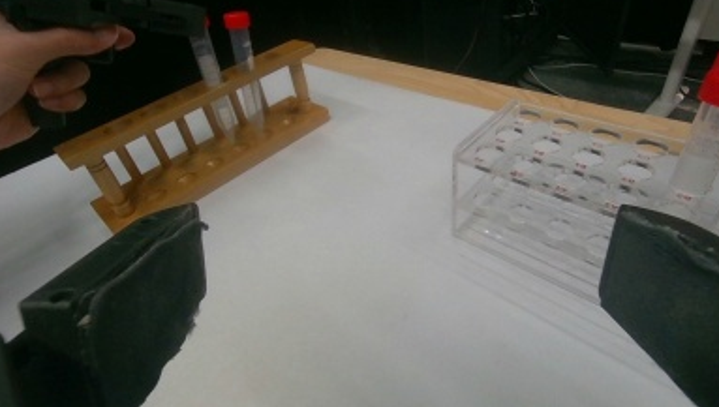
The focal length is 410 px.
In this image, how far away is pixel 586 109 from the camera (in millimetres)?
431

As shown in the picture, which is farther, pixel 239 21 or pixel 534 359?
pixel 239 21

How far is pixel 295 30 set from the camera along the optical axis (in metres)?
1.51

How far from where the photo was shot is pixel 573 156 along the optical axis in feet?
0.77

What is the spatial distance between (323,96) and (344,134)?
10.1 cm

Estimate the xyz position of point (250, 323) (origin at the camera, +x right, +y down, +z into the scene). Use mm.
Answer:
(-70, 77, 263)

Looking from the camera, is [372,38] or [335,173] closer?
[335,173]

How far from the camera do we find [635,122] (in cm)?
40.0

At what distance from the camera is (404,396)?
213 mm

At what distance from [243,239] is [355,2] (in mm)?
1418

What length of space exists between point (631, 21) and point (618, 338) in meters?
2.12

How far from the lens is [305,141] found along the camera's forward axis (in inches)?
16.85

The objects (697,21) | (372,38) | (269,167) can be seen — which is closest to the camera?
(269,167)

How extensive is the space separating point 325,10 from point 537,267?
154.2 cm

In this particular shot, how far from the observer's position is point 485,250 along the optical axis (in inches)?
10.98

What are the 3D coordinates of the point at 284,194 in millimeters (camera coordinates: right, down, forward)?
(-67, -9, 363)

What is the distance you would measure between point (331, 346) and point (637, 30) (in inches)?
86.41

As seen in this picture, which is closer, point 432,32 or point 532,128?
point 532,128

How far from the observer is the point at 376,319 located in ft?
0.82

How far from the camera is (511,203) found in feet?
0.90

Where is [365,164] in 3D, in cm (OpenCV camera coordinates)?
(0.5, -3.7, 38.0)

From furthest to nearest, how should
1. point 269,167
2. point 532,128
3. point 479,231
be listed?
point 269,167, point 479,231, point 532,128

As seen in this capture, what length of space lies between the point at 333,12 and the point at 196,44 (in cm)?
138.6
